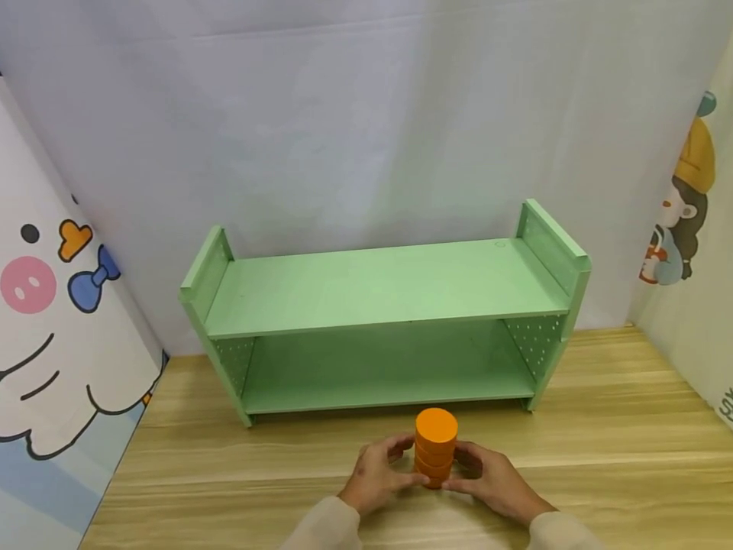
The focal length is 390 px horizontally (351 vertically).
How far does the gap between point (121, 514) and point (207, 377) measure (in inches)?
11.30

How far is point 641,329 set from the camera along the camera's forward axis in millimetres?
819

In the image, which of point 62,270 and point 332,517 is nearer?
point 332,517

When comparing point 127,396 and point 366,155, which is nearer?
point 366,155

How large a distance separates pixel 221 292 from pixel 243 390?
214mm

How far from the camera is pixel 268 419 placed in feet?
2.269

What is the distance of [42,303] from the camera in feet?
1.704

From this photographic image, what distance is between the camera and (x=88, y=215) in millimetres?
623

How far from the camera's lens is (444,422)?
0.504m

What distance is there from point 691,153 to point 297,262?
26.24 inches

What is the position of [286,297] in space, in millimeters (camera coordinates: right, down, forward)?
(-119, 37, 571)

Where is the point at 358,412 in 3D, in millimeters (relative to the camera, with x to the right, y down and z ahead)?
(-15, 281, 717)

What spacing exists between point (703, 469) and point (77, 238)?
1014 mm

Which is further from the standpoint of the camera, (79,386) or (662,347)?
(662,347)

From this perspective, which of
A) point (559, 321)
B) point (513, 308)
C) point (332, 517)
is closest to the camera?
point (332, 517)

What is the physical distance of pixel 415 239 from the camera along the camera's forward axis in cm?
71.2

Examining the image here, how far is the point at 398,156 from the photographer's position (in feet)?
2.064

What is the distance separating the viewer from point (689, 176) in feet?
2.191

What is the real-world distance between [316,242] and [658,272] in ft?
2.114

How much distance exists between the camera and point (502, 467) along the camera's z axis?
0.538 m

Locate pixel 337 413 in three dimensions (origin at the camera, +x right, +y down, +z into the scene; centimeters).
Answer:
(-5.4, 27.9, 70.3)

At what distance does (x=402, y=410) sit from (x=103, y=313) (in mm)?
562

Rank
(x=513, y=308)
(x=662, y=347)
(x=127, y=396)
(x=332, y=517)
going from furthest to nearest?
1. (x=662, y=347)
2. (x=127, y=396)
3. (x=513, y=308)
4. (x=332, y=517)
